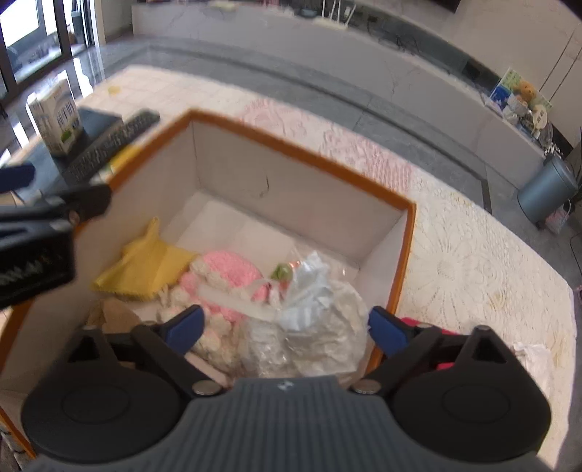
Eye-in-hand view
Query: Let me know the depth of the point at x=209, y=186. In inches, please. Roughly is fine.
Result: Depth: 12 inches.
Query: Point to a yellow cloth.
Result: x=146, y=269
Query: Which of the orange-rimmed white box at x=285, y=187 and the point at x=130, y=255 is at the greater distance from the camera?
Result: The orange-rimmed white box at x=285, y=187 sits farther back.
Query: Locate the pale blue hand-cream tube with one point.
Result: This image doesn't seem to have a pale blue hand-cream tube in it.
